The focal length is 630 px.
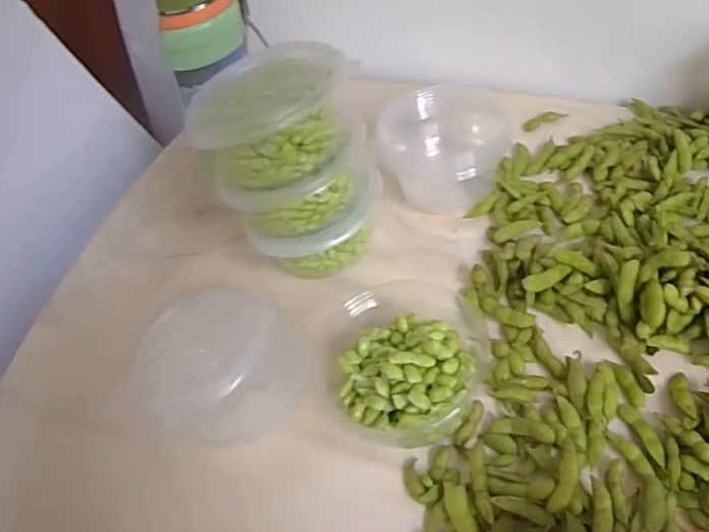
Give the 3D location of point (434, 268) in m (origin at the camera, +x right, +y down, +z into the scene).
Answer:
(0.068, 0.002, 0.523)

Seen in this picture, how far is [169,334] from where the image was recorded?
46.8 centimetres

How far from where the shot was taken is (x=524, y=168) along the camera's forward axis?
22.23 inches

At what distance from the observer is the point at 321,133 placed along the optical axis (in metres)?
0.399

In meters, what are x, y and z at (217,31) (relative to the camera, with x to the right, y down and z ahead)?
(-0.137, -0.201, 0.528)

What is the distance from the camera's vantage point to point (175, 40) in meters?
0.526

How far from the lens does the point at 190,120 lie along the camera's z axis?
1.360ft

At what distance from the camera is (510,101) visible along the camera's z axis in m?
0.660

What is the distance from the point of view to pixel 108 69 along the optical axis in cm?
75.6

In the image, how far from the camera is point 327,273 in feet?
1.672

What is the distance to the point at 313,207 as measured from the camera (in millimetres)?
445
